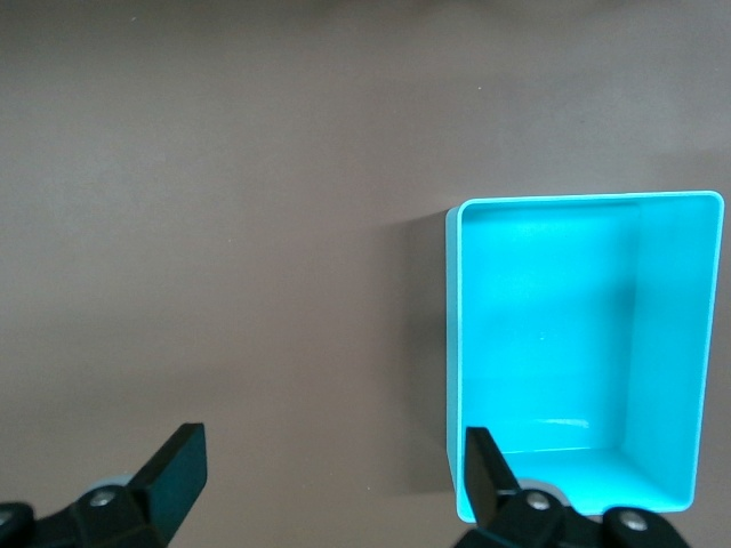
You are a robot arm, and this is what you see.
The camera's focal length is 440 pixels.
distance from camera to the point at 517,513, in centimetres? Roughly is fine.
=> 10 centimetres
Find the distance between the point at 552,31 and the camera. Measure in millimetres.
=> 459 millimetres
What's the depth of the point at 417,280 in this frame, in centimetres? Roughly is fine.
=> 50 centimetres
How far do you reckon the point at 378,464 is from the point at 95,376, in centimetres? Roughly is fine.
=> 35 centimetres
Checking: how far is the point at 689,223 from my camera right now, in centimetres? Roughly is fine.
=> 43 centimetres
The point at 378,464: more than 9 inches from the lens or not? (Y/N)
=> Y
